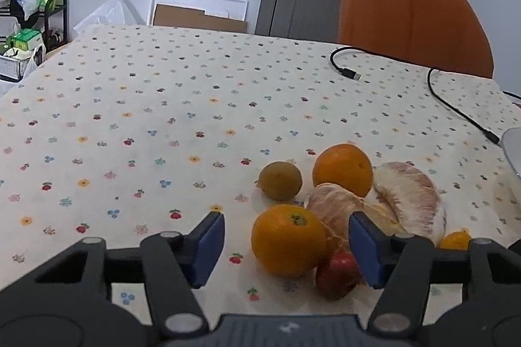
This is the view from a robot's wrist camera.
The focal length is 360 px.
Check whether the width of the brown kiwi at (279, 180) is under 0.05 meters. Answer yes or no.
yes

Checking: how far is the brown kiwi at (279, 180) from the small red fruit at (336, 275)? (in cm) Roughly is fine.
Around 8 centimeters, point to point.

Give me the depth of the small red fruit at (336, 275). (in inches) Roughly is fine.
Somewhere near 6 inches.

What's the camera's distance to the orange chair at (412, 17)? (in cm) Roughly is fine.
Close to 72 centimeters.

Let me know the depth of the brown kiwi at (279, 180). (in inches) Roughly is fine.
Roughly 9 inches.

